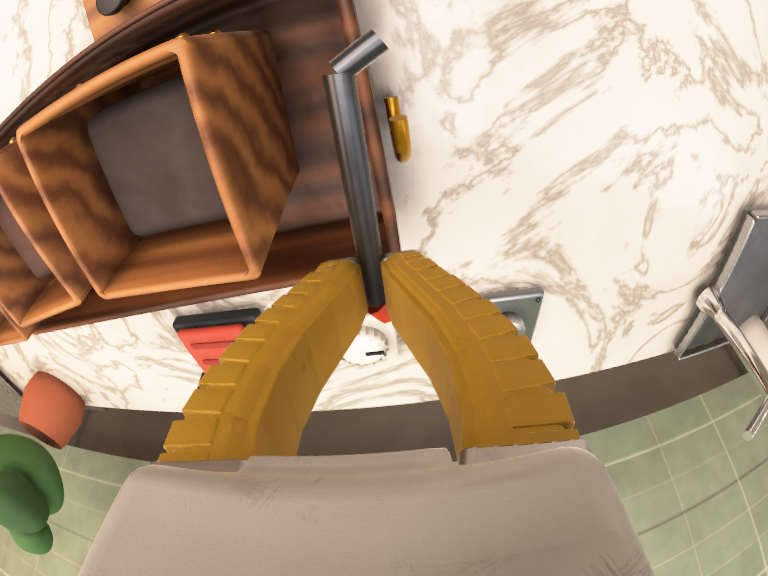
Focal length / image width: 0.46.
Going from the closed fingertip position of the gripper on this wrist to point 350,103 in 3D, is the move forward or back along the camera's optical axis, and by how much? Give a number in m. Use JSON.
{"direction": "back", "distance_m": 0.057}

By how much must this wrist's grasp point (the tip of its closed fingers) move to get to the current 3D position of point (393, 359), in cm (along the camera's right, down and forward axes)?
(2.1, 12.5, 43.2)

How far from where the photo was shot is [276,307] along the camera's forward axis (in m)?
0.125

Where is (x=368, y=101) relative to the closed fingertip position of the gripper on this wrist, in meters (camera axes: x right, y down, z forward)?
(-0.006, -0.130, 0.058)

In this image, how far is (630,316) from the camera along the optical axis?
56.8 cm

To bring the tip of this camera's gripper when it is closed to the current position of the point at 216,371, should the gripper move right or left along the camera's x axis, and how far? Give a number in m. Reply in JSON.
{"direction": "left", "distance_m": 0.043}

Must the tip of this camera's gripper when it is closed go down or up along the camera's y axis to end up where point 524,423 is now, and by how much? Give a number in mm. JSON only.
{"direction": "down", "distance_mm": 29}

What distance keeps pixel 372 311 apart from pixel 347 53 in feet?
0.391

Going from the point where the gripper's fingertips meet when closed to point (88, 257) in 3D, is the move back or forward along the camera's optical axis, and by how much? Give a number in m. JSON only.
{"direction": "forward", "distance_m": 0.044}

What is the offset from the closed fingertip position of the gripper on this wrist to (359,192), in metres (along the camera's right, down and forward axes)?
(-0.005, -0.035, -0.034)

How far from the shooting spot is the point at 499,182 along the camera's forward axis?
38.9 centimetres

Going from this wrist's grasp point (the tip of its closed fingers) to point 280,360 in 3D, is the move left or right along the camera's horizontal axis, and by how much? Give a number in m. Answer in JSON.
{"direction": "left", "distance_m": 0.025}

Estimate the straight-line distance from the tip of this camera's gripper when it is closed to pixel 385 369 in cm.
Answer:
47.4

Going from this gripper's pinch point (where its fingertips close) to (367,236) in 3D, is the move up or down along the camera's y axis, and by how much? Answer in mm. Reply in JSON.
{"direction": "up", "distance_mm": 20}

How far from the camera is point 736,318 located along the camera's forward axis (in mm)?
583

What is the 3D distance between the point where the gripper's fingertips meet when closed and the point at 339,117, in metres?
0.080

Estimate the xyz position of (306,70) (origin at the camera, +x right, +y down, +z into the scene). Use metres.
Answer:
(-0.074, -0.208, 0.288)

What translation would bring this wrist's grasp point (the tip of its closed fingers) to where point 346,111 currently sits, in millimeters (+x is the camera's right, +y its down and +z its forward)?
(-8, -60, -56)
